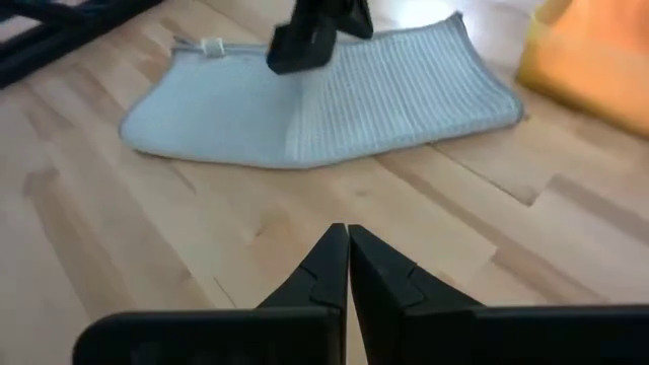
What's the distance to pixel (43, 220) from the camera position? [inches] Answer: 12.1 in
Determine whether pixel (400, 348) or pixel (247, 268) is closer to the camera. Answer: pixel (400, 348)
Depth check: which is nearer the camera, pixel (373, 340) or pixel (460, 262)? Answer: pixel (373, 340)
How far is pixel (400, 348) located from pixel (630, 339)? [inches] Answer: 1.4 in
farther from camera: pixel (630, 339) or pixel (366, 137)? Answer: pixel (366, 137)
